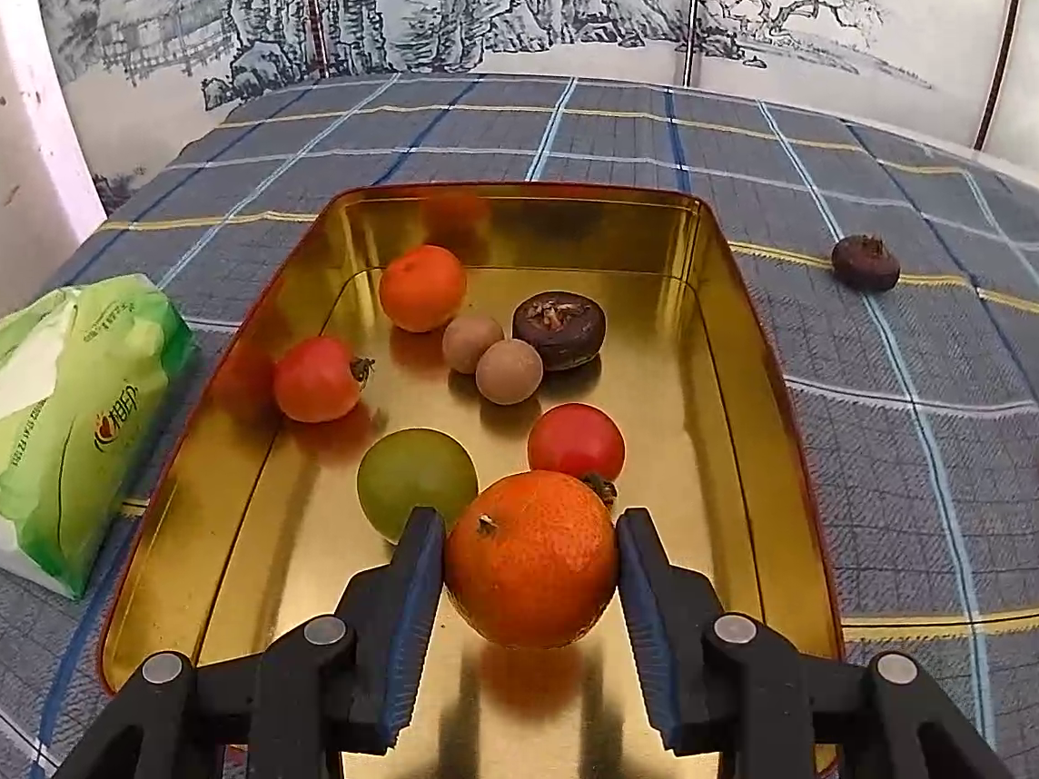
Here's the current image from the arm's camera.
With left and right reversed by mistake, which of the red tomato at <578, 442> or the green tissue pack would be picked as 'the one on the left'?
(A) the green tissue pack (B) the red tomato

B

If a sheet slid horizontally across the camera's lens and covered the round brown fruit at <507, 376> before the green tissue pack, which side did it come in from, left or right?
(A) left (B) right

B

